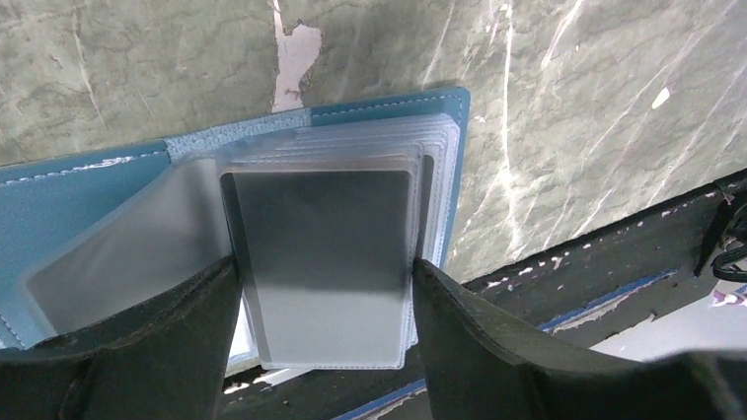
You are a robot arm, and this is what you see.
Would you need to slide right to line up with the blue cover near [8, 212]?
No
